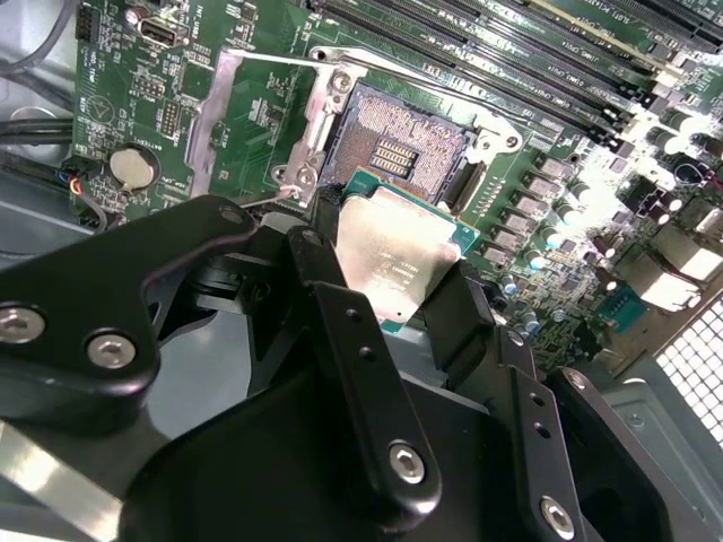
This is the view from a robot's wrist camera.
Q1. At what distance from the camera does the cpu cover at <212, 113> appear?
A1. Roughly 201 millimetres.

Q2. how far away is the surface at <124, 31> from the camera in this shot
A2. Roughly 183 millimetres.

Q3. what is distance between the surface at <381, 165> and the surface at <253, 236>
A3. Roughly 113 millimetres.

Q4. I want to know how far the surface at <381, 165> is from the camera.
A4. Roughly 211 millimetres.

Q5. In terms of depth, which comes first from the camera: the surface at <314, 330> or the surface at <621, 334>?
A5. The surface at <314, 330>.

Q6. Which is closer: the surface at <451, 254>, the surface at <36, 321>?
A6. The surface at <36, 321>.

